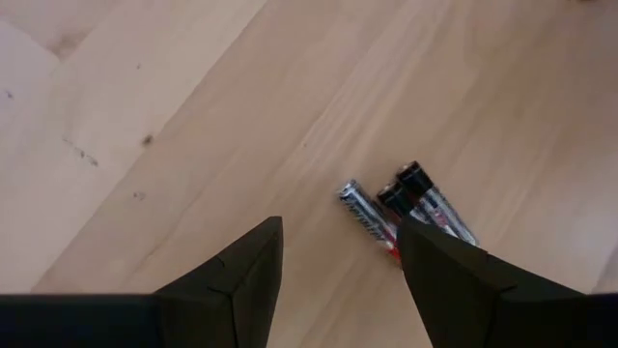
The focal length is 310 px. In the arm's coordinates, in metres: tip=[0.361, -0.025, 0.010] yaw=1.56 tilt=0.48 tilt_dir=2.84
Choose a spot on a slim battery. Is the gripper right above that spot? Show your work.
Slim battery: at (393, 197)
Spot straight below the gripper: (331, 229)
Gap right in the image ~ 0.024 m
Gap up in the image ~ 0.012 m
Image right, in the arm's axes = (cos(yaw), sin(yaw)) = (cos(1.56), sin(1.56)) = (0.011, 1.000)
Image up, in the arm's axes = (-sin(yaw), cos(yaw)) = (-1.000, 0.011)
Move = gap right * image right + gap up * image up = 0.024 * (0.011, 1.000) + 0.012 * (-1.000, 0.011) = (-0.012, 0.024) m
New position = tip + move = (0.361, -0.025) + (-0.012, 0.024) = (0.349, -0.001) m
Length of the move = sqrt((-0.012)**2 + 0.024**2) = 0.027 m
Lined up (within 0.02 m)? 0.027 >= 0.02, so no
